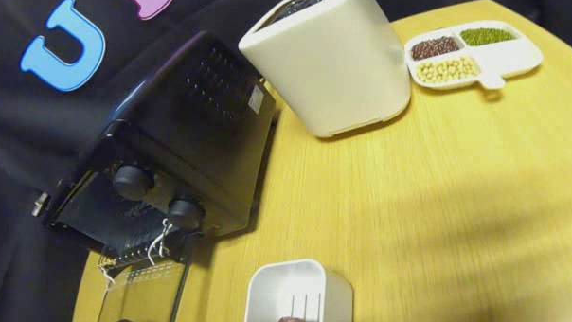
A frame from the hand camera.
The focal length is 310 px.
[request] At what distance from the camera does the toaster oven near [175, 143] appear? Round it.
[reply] 28 centimetres.
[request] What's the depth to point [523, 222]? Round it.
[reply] 17 centimetres.
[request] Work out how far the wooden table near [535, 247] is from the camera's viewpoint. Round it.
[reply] 15 centimetres.
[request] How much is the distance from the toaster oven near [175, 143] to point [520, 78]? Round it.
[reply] 36 centimetres.
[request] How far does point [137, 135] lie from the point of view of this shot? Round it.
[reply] 25 centimetres.
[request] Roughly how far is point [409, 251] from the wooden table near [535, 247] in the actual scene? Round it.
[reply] 10 centimetres.
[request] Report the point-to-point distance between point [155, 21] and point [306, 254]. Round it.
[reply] 73 centimetres.
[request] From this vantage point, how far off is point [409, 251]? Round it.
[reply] 21 centimetres.
